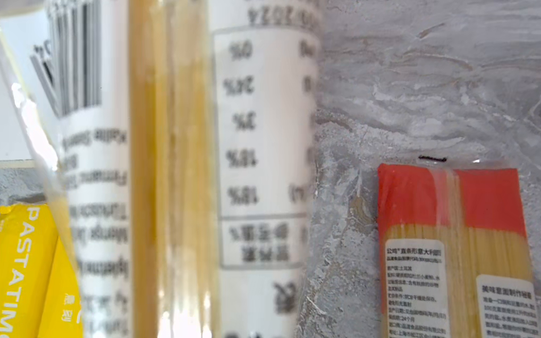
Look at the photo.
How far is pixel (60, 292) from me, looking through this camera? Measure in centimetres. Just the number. 28.8
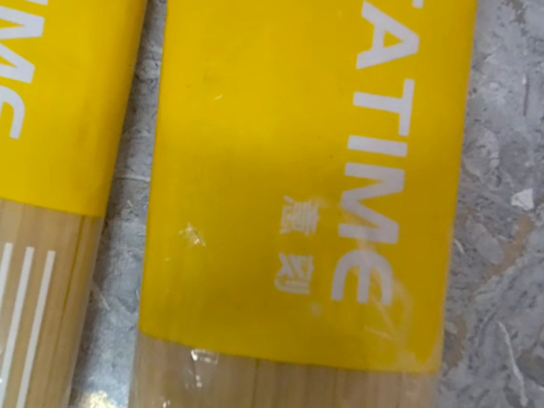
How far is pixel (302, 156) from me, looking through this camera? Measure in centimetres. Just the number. 12.9
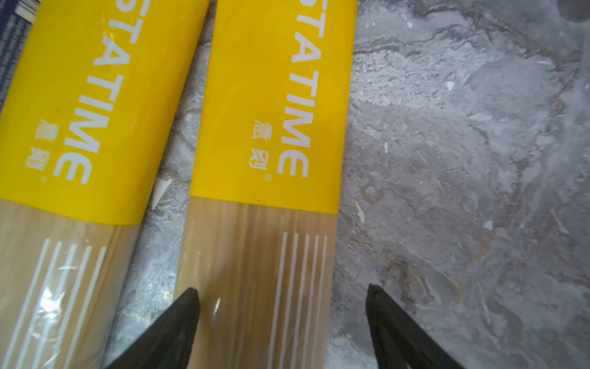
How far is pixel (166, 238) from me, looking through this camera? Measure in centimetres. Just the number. 12.3
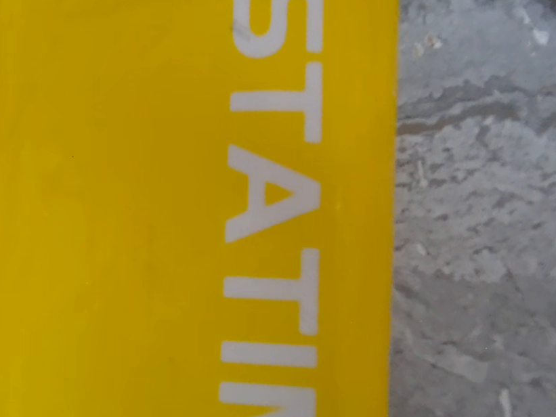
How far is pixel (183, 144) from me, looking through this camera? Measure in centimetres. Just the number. 7.4
